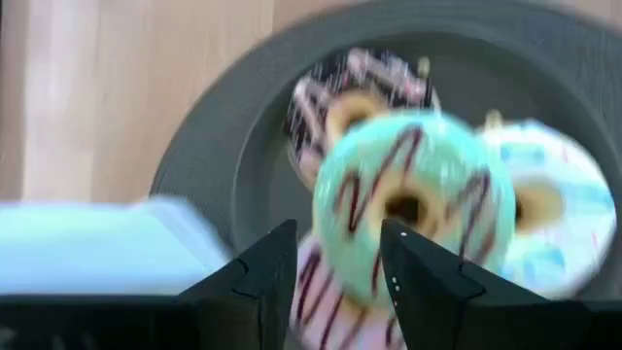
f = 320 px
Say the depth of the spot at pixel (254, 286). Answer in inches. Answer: Around 2.4 in.
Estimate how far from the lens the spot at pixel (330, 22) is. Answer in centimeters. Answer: I'd estimate 19.4 cm.
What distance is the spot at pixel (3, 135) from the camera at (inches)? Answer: About 10.3 in.
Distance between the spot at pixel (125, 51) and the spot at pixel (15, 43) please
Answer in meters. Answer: 0.111 m or so.
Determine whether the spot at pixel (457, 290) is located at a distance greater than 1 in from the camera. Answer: yes
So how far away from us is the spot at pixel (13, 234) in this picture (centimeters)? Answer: It's roughly 11.3 cm from the lens.
